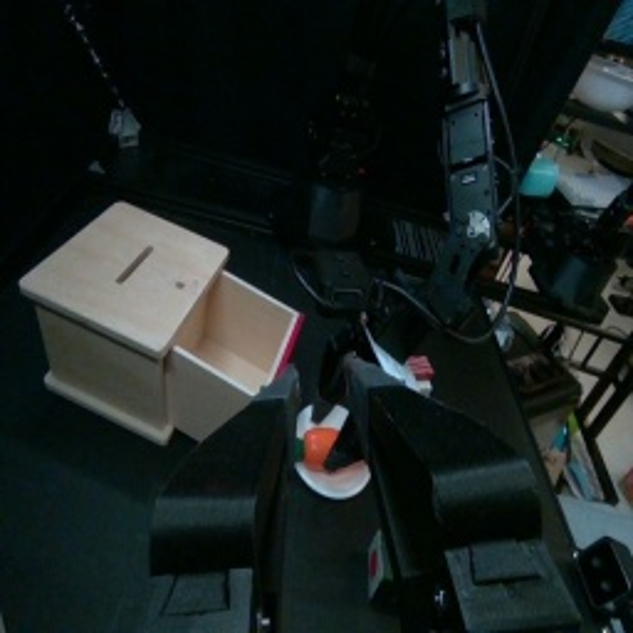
more distant: the spot at [122, 414] or the spot at [280, 112]	The spot at [280, 112]
measured depth of the spot at [241, 77]	80.0 centimetres
depth to the spot at [144, 67]	79.7 centimetres
the spot at [426, 157] vs the spot at [65, 275] farther	The spot at [426, 157]
the spot at [80, 579] depth from viewpoint	33.5 centimetres
the spot at [80, 579] → the spot at [280, 112] length	71.8 centimetres
Euclidean the spot at [426, 157]–the spot at [122, 414]	74.5 centimetres
